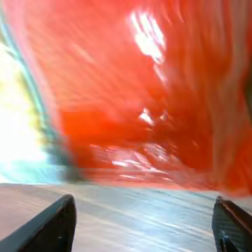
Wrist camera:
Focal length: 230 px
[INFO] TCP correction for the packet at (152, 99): Right: 4 millimetres, up: 42 millimetres.
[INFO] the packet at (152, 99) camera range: 94 millimetres.
